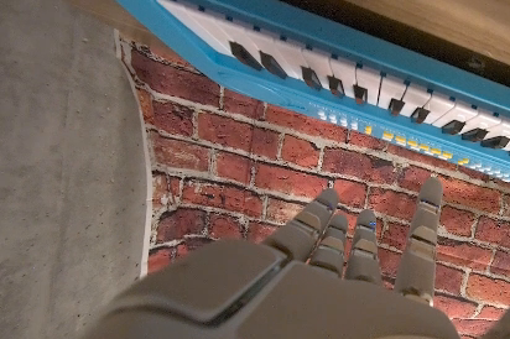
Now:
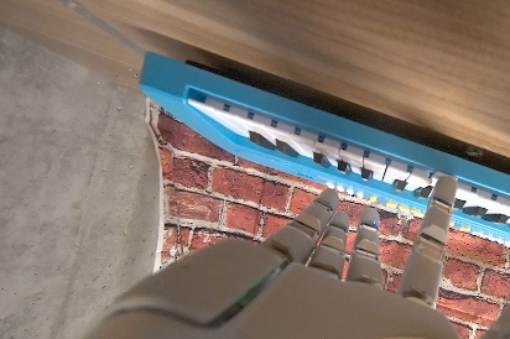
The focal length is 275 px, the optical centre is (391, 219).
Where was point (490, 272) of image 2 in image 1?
[485, 219]
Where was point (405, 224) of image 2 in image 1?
[400, 172]
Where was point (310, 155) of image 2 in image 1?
[299, 75]
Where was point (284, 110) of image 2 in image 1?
[265, 11]
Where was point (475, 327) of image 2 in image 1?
[469, 271]
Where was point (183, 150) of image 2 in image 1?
[163, 93]
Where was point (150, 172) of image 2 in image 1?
[129, 116]
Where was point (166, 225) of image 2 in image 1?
[154, 172]
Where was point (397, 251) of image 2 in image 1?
[393, 200]
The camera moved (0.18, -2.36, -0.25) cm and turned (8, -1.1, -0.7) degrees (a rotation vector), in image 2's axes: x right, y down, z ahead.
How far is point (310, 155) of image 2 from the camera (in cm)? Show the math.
In image 1: (299, 75)
Lens distortion: small, but non-square pixels can throw off triangulation
Estimated depth ~ 22.5 cm
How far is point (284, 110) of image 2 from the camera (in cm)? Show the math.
In image 1: (265, 11)
Lens distortion: small, but non-square pixels can throw off triangulation
Estimated depth ~ 17.4 cm
